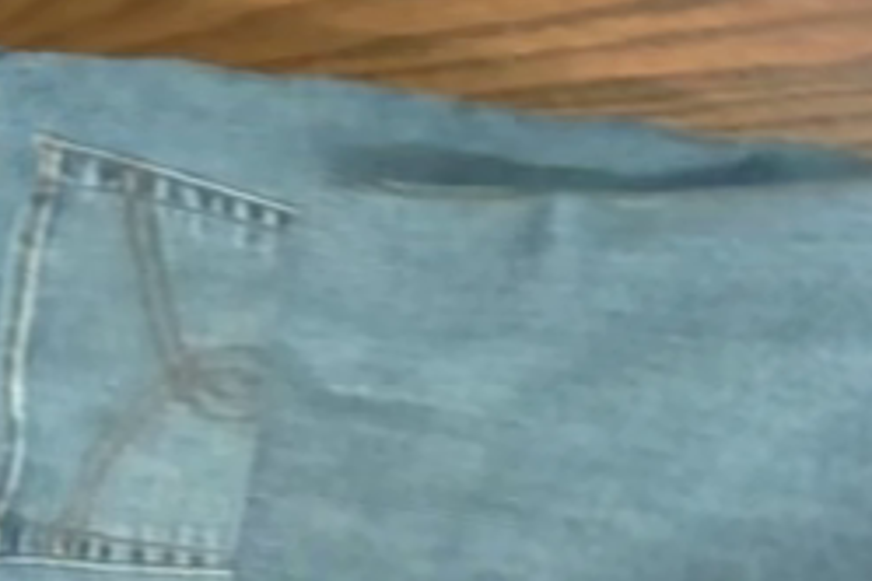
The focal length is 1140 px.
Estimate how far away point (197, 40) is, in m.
0.393
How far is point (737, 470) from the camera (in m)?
0.293
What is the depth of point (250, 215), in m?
0.371
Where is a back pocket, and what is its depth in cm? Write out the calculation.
Position in the image: (145, 246)
Edges: (96, 566), (166, 169)
Size in the image = sqrt((166 - 96)^2 + (566 - 169)^2) = 403 px
True size ≈ 13.8 cm
Distance = focal length * true size / size in the image = 1140 * 13.8 / 403 = 39.0 cm
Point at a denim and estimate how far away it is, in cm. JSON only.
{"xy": [572, 477], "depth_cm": 31.3}
